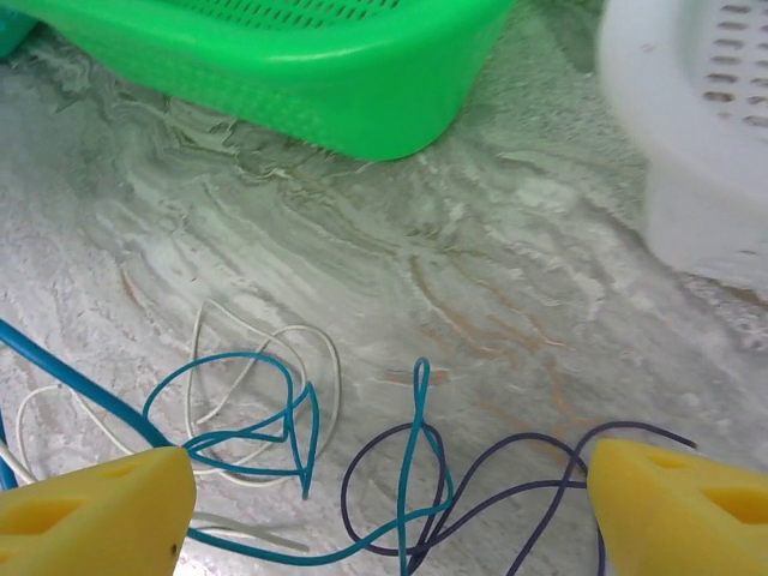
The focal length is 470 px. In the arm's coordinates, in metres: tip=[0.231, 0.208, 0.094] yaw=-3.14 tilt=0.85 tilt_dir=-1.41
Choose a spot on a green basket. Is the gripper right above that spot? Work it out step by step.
Green basket: pixel (364, 78)
Spot straight below the gripper: (429, 473)
Offset right in the picture ≈ -0.003 m
Offset up in the picture ≈ 0.088 m
Picture right, in the arm's axes = (cos(yaw), sin(yaw)) = (cos(-3.14), sin(-3.14)) = (-1.000, -0.002)
Picture up, in the arm's axes = (-sin(yaw), cos(yaw)) = (0.002, -1.000)
Move = offset right × picture right + offset up × picture up = -0.003 × (-1.000, -0.002) + 0.088 × (0.002, -1.000) = (0.003, -0.088) m
New position = tip + move = (0.231, 0.208) + (0.003, -0.088) = (0.234, 0.120) m
Distance to move = √(0.003² + (-0.088)²) = 0.088 m
Lined up (within 0.02 m)? 0.088 ≥ 0.02, so no
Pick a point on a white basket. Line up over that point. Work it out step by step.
White basket: pixel (684, 63)
Spot straight below the gripper: (429, 473)
Offset right in the picture ≈ 0.060 m
Offset up in the picture ≈ 0.067 m
Picture right, in the arm's axes = (cos(yaw), sin(yaw)) = (cos(-3.14), sin(-3.14)) = (-1.000, -0.002)
Picture up, in the arm's axes = (-sin(yaw), cos(yaw)) = (0.002, -1.000)
Move = offset right × picture right + offset up × picture up = 0.060 × (-1.000, -0.002) + 0.067 × (0.002, -1.000) = (-0.060, -0.067) m
New position = tip + move = (0.231, 0.208) + (-0.060, -0.067) = (0.171, 0.141) m
Distance to move = √((-0.060)² + (-0.067)²) = 0.090 m
Lined up before the move (within 0.02 m)? 0.090 ≥ 0.02, so no
